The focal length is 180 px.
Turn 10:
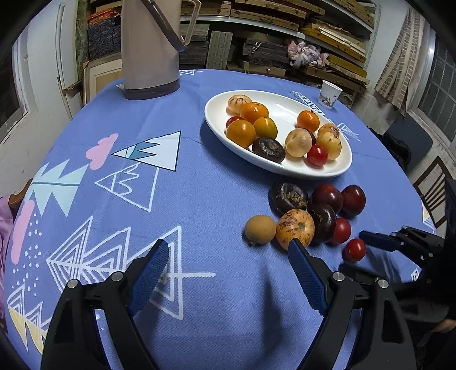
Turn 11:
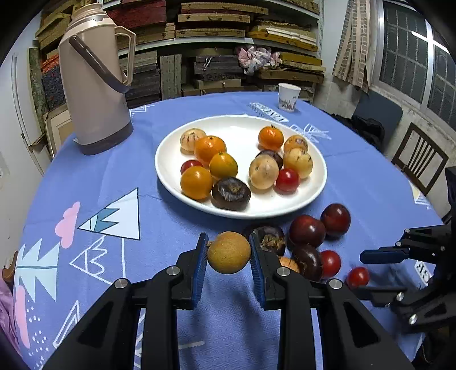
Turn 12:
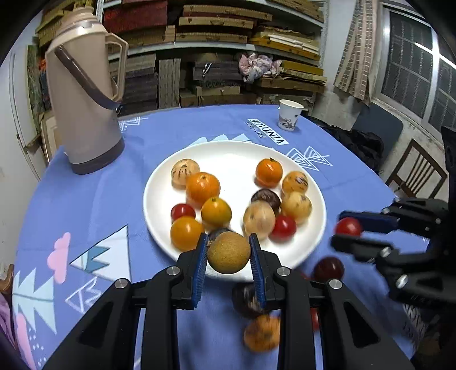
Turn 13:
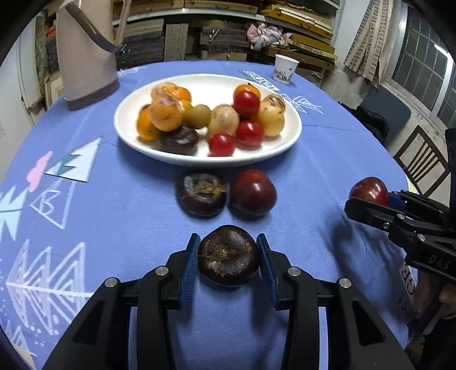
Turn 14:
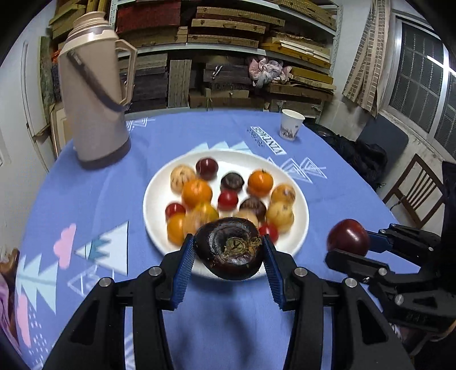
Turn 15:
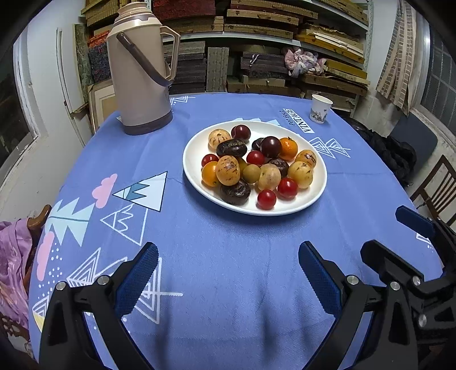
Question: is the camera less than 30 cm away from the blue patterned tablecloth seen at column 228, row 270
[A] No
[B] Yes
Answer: [B]

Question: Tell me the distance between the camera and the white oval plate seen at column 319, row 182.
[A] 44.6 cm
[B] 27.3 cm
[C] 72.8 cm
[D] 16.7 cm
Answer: [B]

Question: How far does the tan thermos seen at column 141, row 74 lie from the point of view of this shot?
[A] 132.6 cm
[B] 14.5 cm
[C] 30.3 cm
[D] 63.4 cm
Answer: [C]

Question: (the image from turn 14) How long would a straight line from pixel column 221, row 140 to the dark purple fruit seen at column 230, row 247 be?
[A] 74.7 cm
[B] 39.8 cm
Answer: [B]

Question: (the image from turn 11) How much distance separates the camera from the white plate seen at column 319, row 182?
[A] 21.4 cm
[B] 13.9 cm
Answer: [A]

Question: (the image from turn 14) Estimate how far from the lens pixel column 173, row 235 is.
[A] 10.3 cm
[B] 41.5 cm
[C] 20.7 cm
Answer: [C]

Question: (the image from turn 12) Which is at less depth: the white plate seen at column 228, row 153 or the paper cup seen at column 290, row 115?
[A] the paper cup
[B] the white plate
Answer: [B]

